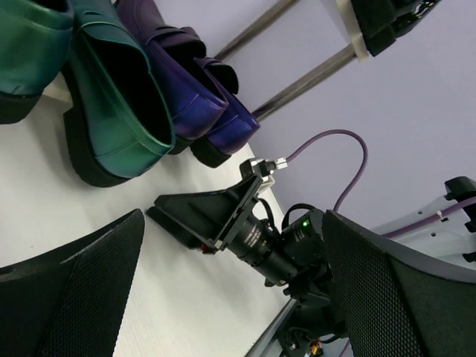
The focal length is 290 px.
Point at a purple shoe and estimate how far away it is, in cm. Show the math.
Location: (236, 126)
Edge pixels: (223, 162), (229, 66)
Size in pixels = √((229 − 223)² + (162 − 66)²) = 96 px
Physical size ≈ 15.4 cm
Depth = focal length × physical size ÷ size in pixels = 290 × 15.4 ÷ 96 = 46.5 cm
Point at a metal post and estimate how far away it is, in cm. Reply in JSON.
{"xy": [277, 11], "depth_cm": 53.5}
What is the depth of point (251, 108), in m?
0.95
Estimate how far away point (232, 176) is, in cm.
67.0
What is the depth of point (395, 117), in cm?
76.8
